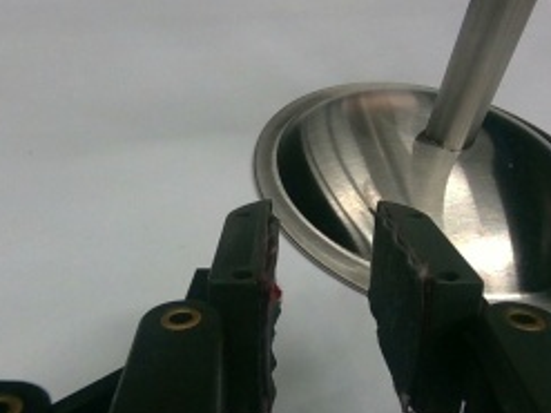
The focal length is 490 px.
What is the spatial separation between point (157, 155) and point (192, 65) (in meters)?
0.08

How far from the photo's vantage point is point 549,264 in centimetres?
16.5

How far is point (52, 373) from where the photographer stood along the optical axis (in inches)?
4.93

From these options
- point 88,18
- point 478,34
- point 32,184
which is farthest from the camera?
point 88,18

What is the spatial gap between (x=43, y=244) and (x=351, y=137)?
0.416 feet

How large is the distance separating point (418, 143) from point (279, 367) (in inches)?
3.97

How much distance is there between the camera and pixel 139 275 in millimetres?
152

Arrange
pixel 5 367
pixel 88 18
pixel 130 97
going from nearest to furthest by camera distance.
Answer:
pixel 5 367
pixel 130 97
pixel 88 18

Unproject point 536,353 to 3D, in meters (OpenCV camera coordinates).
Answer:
(0.034, 0.019, 0.062)

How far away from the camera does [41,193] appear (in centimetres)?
17.6

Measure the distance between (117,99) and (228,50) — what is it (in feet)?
0.25

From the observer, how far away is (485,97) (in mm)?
168

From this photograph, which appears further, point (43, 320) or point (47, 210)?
point (47, 210)

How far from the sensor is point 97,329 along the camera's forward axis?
136 millimetres

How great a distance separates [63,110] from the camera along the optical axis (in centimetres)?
21.6

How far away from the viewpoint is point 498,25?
0.499 feet

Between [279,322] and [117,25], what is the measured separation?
217mm

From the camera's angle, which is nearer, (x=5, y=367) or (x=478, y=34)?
(x=5, y=367)

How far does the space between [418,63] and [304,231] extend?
0.16 m

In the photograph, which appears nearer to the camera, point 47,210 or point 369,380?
point 369,380

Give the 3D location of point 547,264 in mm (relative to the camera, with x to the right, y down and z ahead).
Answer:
(94, 20, 165)

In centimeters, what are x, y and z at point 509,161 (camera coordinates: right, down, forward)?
(9.9, -1.9, 20.4)

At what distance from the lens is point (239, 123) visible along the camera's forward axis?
0.22m
